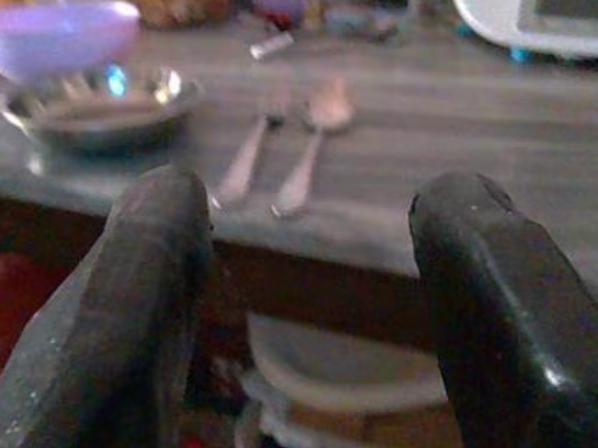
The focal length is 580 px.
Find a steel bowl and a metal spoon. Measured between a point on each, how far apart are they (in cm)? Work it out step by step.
Steel bowl: at (101, 108), depth: about 44.7 cm
Metal spoon: at (229, 195), depth: about 33.0 cm
Difference across the image: about 12.1 cm
Depth difference = 44.7 - 33.0 = 11.7 cm
Straight-line distance = sqrt(difference across the image^2 + depth difference^2) = sqrt(12.1^2 + 11.7^2) = 16.8 cm
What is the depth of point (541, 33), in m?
0.572
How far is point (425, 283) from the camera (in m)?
0.096
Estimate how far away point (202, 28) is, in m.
0.740
